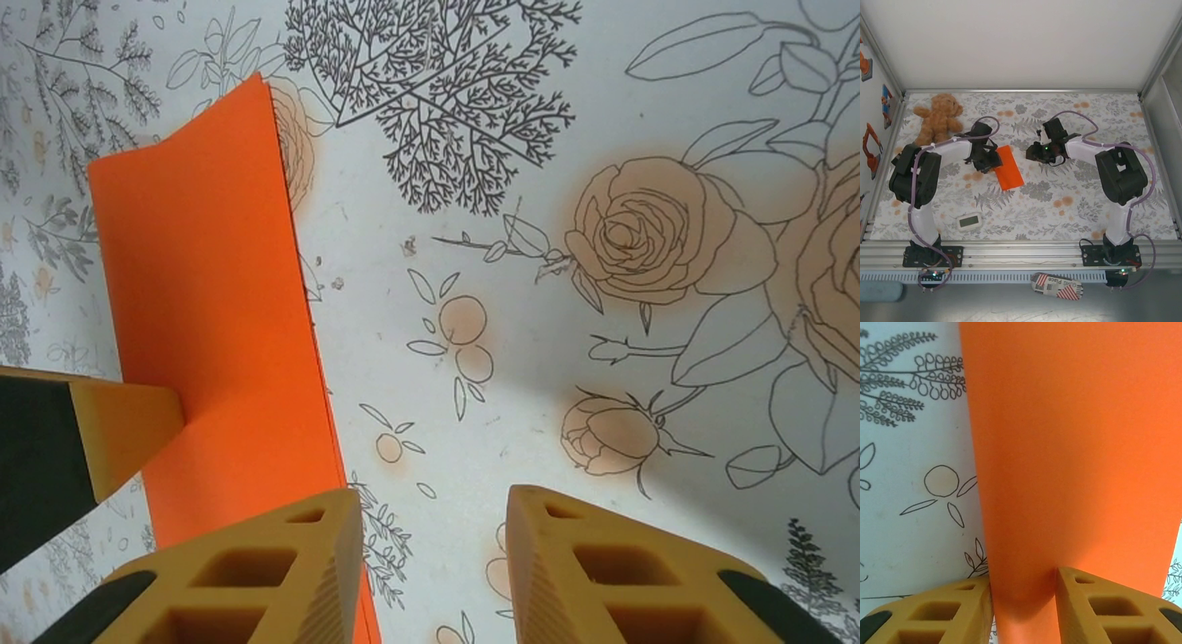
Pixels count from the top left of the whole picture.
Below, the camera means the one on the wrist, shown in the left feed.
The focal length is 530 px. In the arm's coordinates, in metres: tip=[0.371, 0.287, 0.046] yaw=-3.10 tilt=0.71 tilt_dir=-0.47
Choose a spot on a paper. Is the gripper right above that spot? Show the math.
Paper: at (215, 334)
Spot straight below the gripper: (514, 461)
Offset right in the image ≈ -0.107 m
Offset up in the image ≈ 0.020 m
Image right, in the arm's axes = (cos(yaw), sin(yaw)) = (cos(-3.10), sin(-3.10)) = (-0.999, -0.042)
Image up, in the arm's axes = (-sin(yaw), cos(yaw)) = (0.042, -0.999)
Move = offset right × image right + offset up × image up = -0.107 × (-0.999, -0.042) + 0.020 × (0.042, -0.999) = (0.108, -0.015) m
New position = tip + move = (0.371, 0.287) + (0.108, -0.015) = (0.479, 0.272) m
Distance to move = √(0.108² + (-0.015)²) = 0.109 m
Lined up (within 0.02 m)? 0.109 ≥ 0.02, so no
